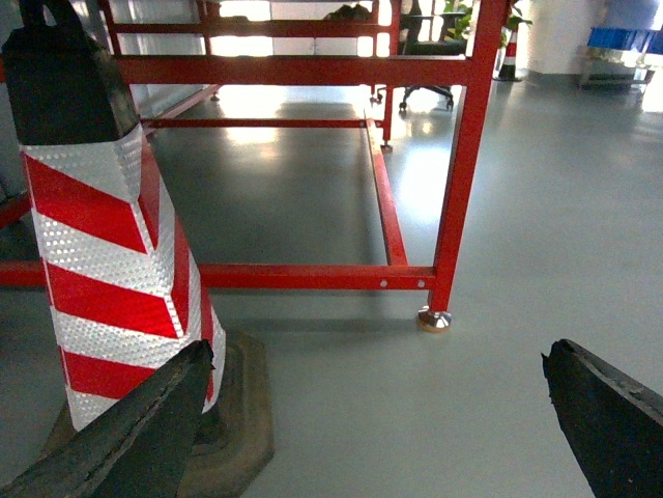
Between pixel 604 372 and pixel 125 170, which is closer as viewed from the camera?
pixel 604 372

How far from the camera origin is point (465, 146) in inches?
28.64

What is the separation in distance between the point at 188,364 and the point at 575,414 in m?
0.08

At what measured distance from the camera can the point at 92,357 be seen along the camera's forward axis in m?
0.56

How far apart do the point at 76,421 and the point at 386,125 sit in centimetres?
178.9

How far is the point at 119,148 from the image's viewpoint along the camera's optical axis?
469 millimetres

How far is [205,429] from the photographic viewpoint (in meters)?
0.65

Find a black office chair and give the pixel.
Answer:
(438, 48)

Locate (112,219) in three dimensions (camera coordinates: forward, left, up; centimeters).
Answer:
(48.9, 26.9, 4.5)

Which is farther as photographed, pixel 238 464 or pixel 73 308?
pixel 238 464

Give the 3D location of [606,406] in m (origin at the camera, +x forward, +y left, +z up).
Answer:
(0.081, -0.052, -0.029)

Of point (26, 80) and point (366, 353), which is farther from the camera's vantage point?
point (366, 353)

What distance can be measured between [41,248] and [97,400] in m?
0.23

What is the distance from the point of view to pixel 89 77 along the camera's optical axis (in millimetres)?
435

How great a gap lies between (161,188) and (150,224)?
0.269 feet

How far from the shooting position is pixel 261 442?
2.226 ft

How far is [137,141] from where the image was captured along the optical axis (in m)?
0.52

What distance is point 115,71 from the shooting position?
48.0 centimetres
